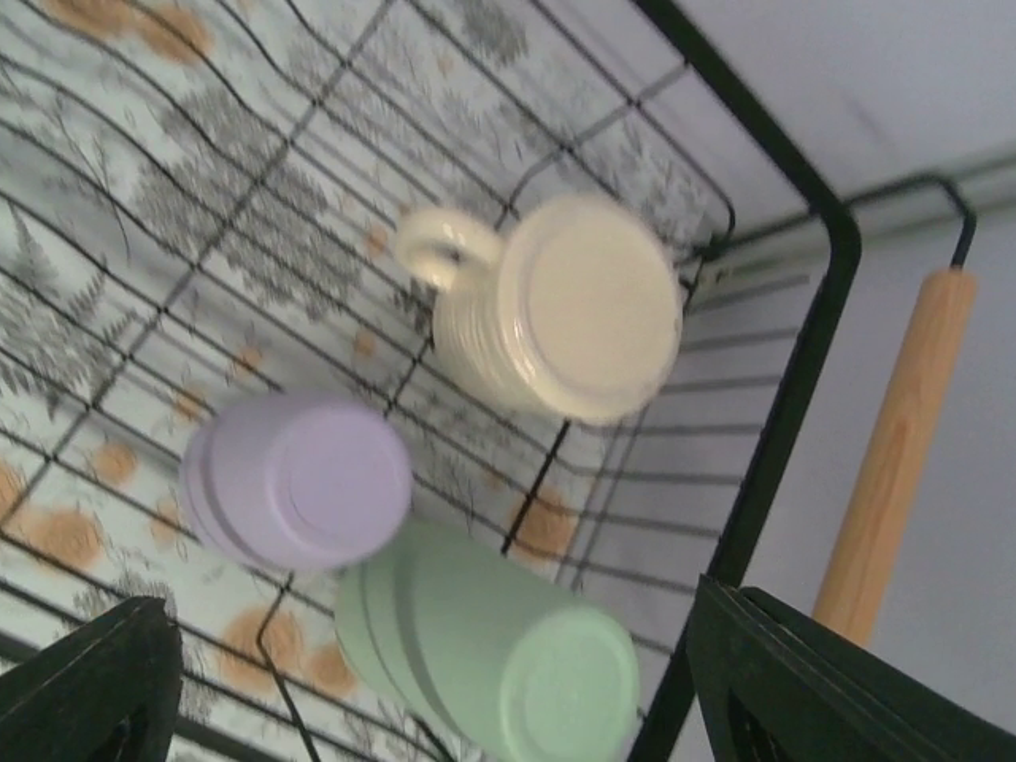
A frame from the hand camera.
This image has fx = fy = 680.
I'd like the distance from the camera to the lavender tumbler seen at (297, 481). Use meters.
about 0.219 m
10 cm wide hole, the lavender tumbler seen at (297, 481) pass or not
yes
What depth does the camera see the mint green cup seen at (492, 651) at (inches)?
about 9.2 in
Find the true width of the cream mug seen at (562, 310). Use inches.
about 4.8 in
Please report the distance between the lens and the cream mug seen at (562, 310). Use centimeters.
about 29.8 cm
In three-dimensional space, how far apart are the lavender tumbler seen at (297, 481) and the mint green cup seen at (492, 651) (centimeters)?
about 8.9 cm
